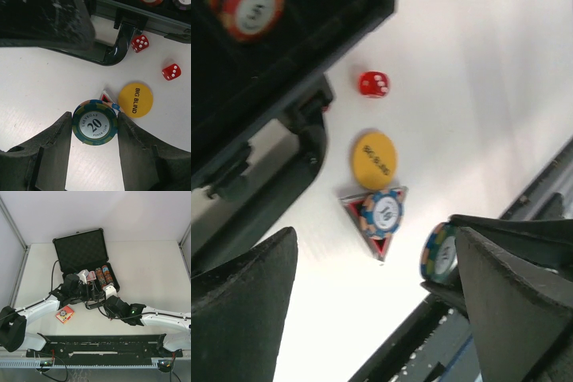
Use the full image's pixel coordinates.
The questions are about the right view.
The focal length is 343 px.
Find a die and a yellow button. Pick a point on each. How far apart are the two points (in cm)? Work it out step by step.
Die: pixel (373, 83), depth ≈ 26.4 cm
Yellow button: pixel (373, 159), depth ≈ 28.6 cm
Offset in the image plane ≈ 5.6 cm
Depth offset = 28.6 − 26.4 = 2.2 cm
Straight-line distance = √(offset in the image plane² + depth offset²) = √(5.6² + 2.2²) = 6.0 cm
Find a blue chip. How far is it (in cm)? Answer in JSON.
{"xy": [384, 212], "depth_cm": 28.1}
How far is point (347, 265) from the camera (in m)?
0.281
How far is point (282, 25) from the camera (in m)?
0.206
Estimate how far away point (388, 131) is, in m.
0.299
